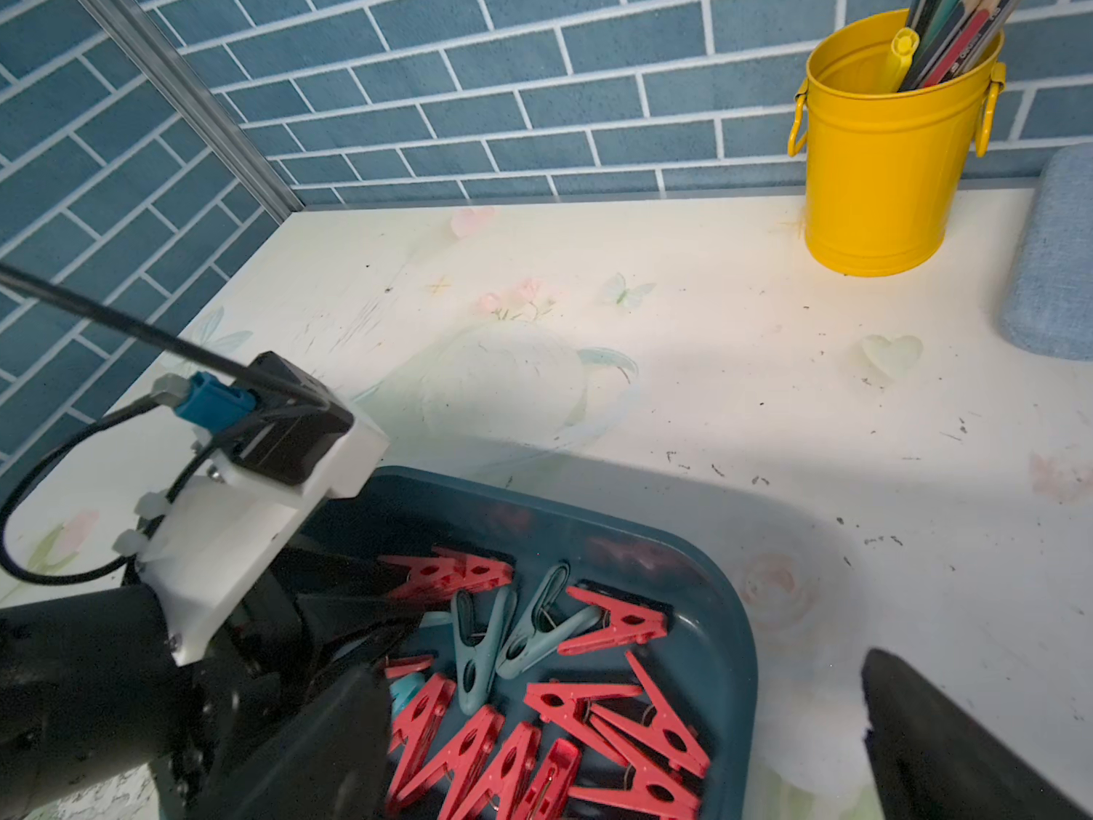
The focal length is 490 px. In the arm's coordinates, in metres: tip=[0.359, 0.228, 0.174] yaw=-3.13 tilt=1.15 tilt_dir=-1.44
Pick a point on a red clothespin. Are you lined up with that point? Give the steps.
Red clothespin: at (559, 703)
Where the gripper would land if lowered straight down: (708, 756)
Offset right in the image ≈ -0.071 m
Offset up in the image ≈ 0.022 m
Image right, in the arm's axes = (cos(yaw), sin(yaw)) = (cos(-3.13), sin(-3.13)) = (-1.000, -0.012)
Image up, in the arm's axes = (-sin(yaw), cos(yaw)) = (0.012, -1.000)
Move = offset right · image right + offset up · image up = -0.071 · (-1.000, -0.012) + 0.022 · (0.012, -1.000) = (0.071, -0.021) m
New position = tip + move = (0.359, 0.228) + (0.071, -0.021) = (0.430, 0.207) m
Length of the move = √(0.071² + (-0.021)²) = 0.074 m
Lined up (within 0.02 m)? 0.074 ≥ 0.02, so no
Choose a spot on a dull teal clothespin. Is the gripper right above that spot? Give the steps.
Dull teal clothespin: at (535, 636)
Where the gripper would land if lowered straight down: (708, 756)
Offset right in the image ≈ -0.083 m
Offset up in the image ≈ 0.049 m
Image right, in the arm's axes = (cos(yaw), sin(yaw)) = (cos(-3.13), sin(-3.13)) = (-1.000, -0.012)
Image up, in the arm's axes = (-sin(yaw), cos(yaw)) = (0.012, -1.000)
Move = offset right · image right + offset up · image up = -0.083 · (-1.000, -0.012) + 0.049 · (0.012, -1.000) = (0.084, -0.048) m
New position = tip + move = (0.359, 0.228) + (0.084, -0.048) = (0.443, 0.180) m
Length of the move = √(0.084² + (-0.048)²) = 0.097 m
Lined up (within 0.02 m)? 0.097 ≥ 0.02, so no
